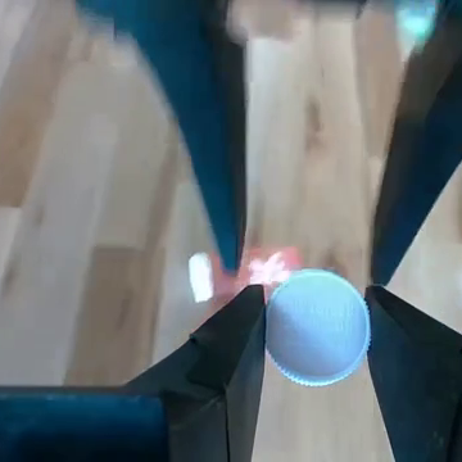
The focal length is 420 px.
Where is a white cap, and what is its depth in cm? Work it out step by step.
Position in the image: (316, 307)
Edges: (318, 270), (318, 385)
Size in pixels = 385 - 270 = 115 px
True size ≈ 2.7 cm
Depth = focal length * true size / size in pixels = 420 * 2.7 / 115 = 9.9 cm
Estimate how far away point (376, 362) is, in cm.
9.3
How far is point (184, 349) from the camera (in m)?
0.070
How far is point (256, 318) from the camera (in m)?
0.084
